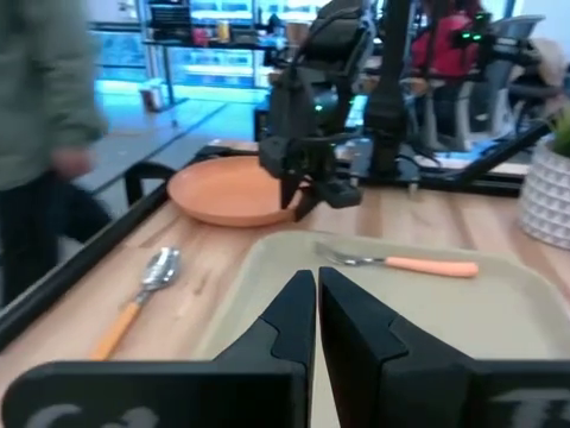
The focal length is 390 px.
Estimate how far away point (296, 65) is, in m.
0.451
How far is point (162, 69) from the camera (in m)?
4.779
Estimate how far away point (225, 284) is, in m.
0.463
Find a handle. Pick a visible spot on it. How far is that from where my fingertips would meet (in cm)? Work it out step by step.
Where the fingertips would meet: pixel (313, 285), depth ≈ 11.0 cm
Handle: pixel (460, 269), depth ≈ 47.4 cm
Ahead = object depth − fingertip depth = 47.4 − 11.0 = 36.4 cm
Right of the fingertips ≈ 21.5 cm
Down from the fingertips ≈ 4.5 cm
Total distance = √(ahead² + right² + down²) = √(36.4² + 21.5² + 4.5²) = 42.5 cm
